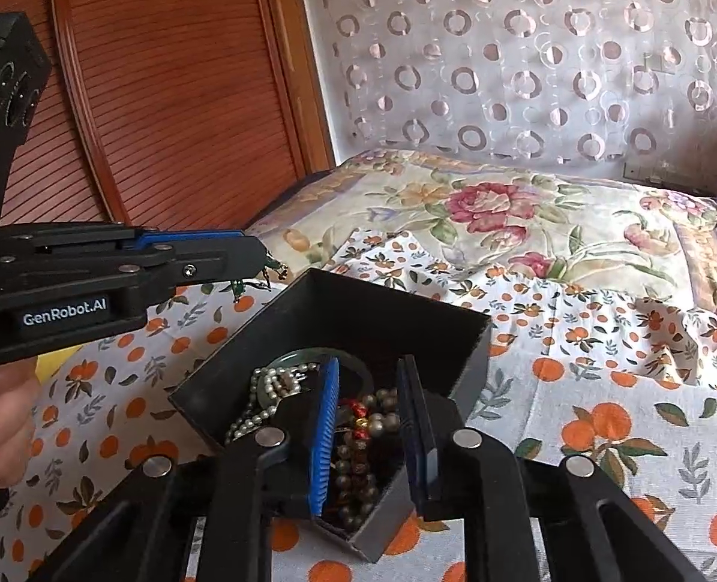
depth from camera for the spot at (x=617, y=17) Answer: 1007mm
Quick sanity check: the spot at (x=471, y=564) more than 20mm out from the camera? (yes/no) Answer: yes
What's the depth of the spot at (x=259, y=236) in this frame? Answer: 886mm
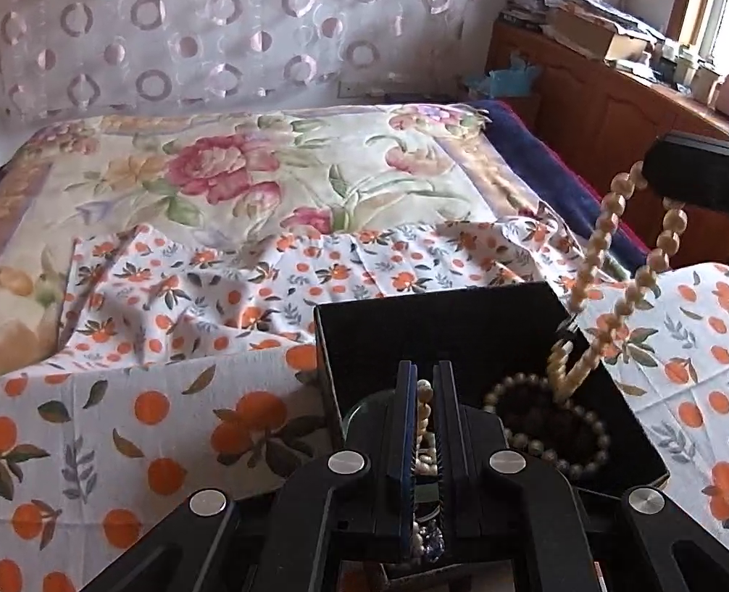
depth from camera for the spot at (x=470, y=78) Answer: 1763mm
Quick sanity check: the spot at (x=108, y=80) more than 700mm out from the camera? (yes/no) Answer: yes
What's the depth of the spot at (x=73, y=258) in this frame? Answer: 666mm
